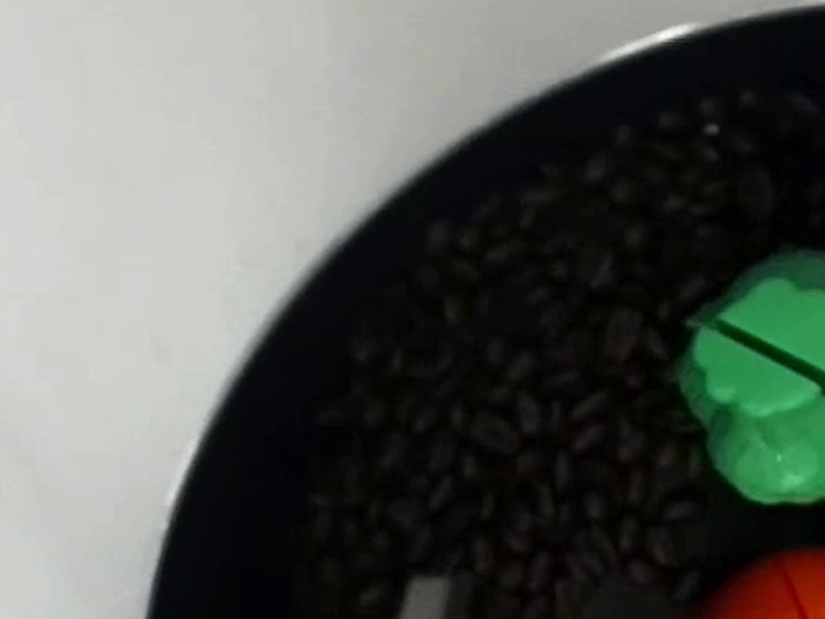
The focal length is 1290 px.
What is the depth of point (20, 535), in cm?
31.2
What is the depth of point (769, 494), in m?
0.271
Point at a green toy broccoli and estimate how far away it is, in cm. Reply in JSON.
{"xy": [804, 374], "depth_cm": 23.7}
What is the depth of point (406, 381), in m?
0.291
